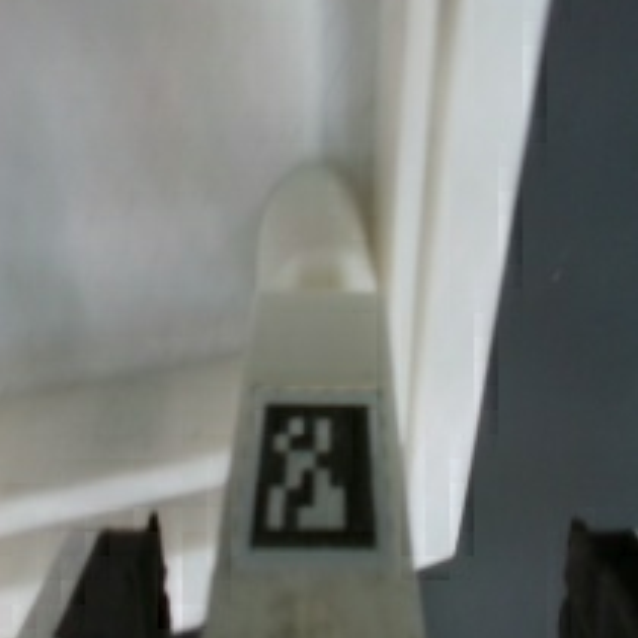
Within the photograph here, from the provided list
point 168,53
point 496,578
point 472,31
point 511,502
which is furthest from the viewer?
point 496,578

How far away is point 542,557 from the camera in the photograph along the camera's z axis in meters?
0.24

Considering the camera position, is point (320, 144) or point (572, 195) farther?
point (572, 195)

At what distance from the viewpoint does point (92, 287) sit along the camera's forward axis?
0.14 m

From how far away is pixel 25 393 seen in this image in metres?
0.16

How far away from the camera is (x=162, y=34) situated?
122mm

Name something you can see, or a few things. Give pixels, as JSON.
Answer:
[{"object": "tagged leg", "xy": [314, 429]}]

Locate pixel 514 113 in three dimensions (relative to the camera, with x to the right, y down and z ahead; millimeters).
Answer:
(46, -27, 111)

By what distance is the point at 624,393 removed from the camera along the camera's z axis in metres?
0.20

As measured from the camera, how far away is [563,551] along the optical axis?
241 millimetres

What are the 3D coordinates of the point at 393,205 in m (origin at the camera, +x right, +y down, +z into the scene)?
(0.019, -0.016, 0.122)

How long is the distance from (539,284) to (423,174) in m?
0.08

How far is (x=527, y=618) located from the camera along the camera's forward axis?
261mm

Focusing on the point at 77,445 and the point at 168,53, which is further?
the point at 77,445

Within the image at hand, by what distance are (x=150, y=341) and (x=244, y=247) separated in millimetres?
35

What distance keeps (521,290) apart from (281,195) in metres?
0.09

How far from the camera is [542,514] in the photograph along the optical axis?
22.6 cm

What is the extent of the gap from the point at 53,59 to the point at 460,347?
11.5 centimetres
